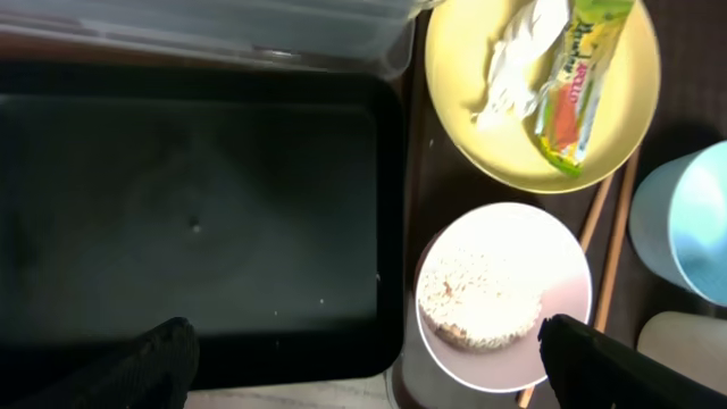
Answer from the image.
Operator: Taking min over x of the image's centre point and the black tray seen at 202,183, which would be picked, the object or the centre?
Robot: The object
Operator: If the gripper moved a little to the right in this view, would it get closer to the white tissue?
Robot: Yes
